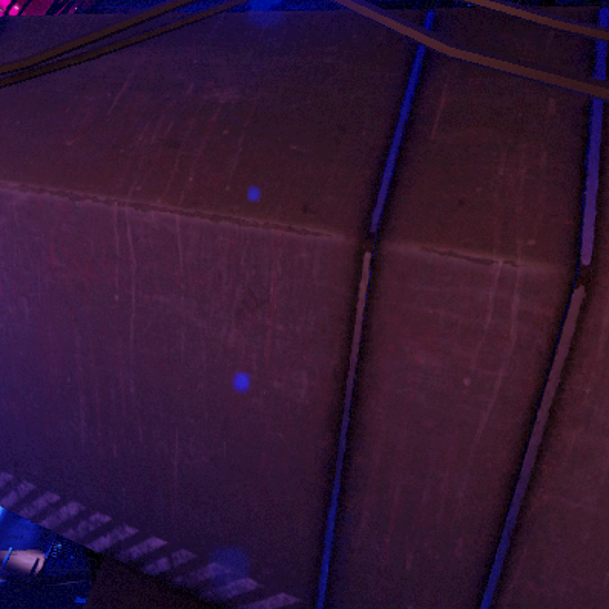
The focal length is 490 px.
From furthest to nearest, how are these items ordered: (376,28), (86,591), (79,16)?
(86,591) → (79,16) → (376,28)

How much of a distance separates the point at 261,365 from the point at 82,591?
33314 millimetres

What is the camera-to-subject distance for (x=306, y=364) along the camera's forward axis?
4.50 meters

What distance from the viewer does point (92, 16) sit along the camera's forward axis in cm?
587

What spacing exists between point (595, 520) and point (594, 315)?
171 centimetres

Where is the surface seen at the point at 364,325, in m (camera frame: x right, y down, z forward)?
(0.47, 0.17, 4.19)

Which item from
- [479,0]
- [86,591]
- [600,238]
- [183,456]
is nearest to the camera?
[479,0]

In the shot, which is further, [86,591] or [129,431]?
[86,591]

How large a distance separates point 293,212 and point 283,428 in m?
2.10

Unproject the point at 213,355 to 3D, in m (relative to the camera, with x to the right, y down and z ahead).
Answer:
(-0.91, 0.49, 4.79)

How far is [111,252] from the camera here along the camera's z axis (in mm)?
4733

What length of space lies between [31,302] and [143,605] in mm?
4032

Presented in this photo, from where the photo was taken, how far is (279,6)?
6173 millimetres

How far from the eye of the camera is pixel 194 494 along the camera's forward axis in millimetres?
5556

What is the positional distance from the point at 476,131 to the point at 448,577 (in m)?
3.99

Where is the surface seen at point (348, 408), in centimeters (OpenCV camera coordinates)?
(36, 90, 445)

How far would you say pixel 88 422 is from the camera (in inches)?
225

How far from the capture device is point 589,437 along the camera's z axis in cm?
398

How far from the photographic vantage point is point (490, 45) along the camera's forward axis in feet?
15.0

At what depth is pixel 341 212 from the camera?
408 centimetres

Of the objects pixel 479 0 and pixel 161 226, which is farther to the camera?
pixel 161 226

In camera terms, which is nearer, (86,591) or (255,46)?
(255,46)

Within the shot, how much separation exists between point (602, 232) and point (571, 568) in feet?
9.02
